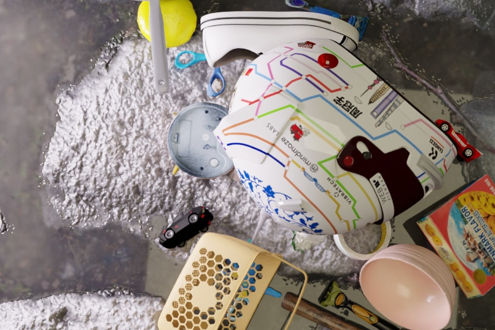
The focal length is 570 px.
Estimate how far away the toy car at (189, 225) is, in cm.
89.4
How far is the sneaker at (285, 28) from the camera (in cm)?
88.0
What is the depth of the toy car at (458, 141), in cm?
90.6
